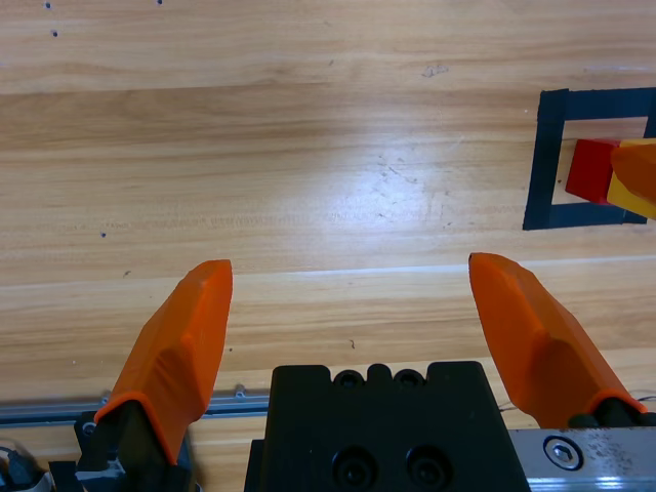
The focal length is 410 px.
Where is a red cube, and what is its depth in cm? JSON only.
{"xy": [590, 173], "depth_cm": 28.0}
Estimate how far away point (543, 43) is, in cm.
27.1
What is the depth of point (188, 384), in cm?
9.7
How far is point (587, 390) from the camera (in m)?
0.085
